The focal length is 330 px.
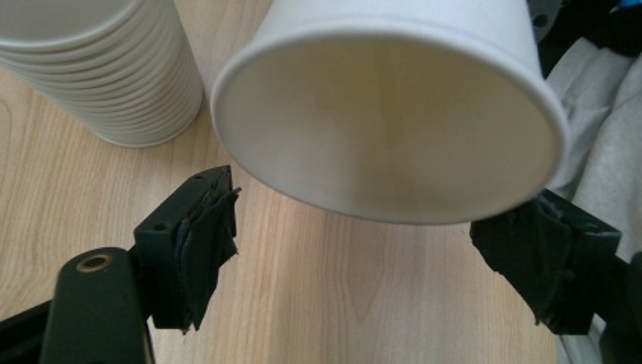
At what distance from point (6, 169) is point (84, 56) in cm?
11.9

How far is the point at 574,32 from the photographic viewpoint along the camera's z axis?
293mm

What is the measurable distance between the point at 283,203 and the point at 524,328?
167 millimetres

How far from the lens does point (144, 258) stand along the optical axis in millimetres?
66

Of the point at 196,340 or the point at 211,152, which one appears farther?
the point at 211,152

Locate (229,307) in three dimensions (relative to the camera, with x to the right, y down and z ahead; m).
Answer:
(-0.050, 0.068, 0.180)

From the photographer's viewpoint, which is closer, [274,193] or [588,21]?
[274,193]

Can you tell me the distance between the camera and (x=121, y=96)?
0.140 meters

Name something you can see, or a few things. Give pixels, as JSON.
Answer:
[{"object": "cup", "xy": [394, 114]}]

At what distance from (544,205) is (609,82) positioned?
28.0 cm

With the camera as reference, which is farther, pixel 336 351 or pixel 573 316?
pixel 336 351

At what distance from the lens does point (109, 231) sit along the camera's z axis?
18.0cm

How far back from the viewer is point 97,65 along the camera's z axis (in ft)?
0.389

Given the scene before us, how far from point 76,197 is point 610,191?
33.9 centimetres

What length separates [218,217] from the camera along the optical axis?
82 mm

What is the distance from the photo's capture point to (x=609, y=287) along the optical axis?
6.4 centimetres

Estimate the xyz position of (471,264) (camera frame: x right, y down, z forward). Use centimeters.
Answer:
(9.5, 5.2, 20.6)

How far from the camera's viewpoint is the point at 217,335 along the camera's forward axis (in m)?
0.176
